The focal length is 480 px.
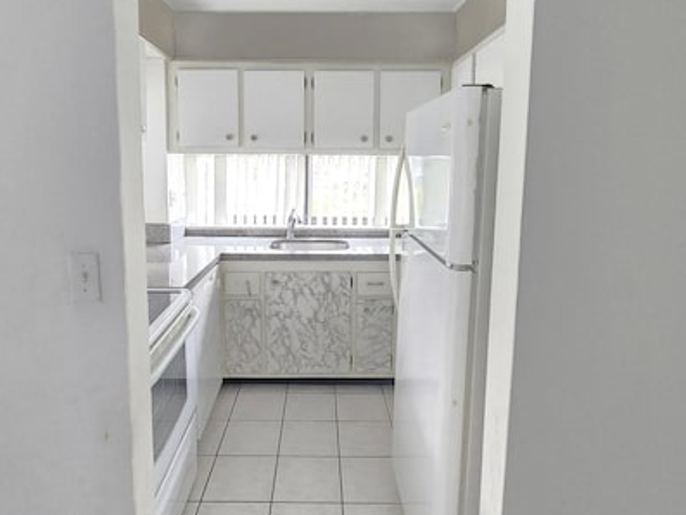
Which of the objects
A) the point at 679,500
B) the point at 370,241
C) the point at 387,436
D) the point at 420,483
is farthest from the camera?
the point at 370,241

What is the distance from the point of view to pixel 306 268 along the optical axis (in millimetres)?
2925

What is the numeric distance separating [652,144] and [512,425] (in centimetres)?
71

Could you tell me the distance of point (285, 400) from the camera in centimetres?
299

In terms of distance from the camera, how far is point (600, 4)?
3.27ft

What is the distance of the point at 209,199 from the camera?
3474 millimetres

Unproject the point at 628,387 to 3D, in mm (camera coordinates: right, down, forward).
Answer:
(653, 292, 1195)

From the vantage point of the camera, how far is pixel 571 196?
108cm

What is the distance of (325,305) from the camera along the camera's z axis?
2988 millimetres

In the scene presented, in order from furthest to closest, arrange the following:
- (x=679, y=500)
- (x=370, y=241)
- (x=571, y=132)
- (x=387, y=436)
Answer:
1. (x=370, y=241)
2. (x=387, y=436)
3. (x=679, y=500)
4. (x=571, y=132)

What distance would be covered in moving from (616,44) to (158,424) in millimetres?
1722

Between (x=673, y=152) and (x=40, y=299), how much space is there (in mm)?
1451

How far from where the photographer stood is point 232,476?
90.3 inches

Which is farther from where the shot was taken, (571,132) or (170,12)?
(170,12)

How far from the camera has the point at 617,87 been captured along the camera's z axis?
103 centimetres

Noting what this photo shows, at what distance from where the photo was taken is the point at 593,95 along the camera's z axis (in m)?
1.04

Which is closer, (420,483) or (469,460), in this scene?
(469,460)

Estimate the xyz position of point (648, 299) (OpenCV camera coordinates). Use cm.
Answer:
(68, 9, 115)

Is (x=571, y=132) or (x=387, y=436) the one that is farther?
(x=387, y=436)

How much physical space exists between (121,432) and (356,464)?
4.95ft

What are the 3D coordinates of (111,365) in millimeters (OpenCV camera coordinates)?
(-545, 247, 1117)

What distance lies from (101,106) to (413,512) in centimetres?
165

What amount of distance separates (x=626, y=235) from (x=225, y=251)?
2.24m
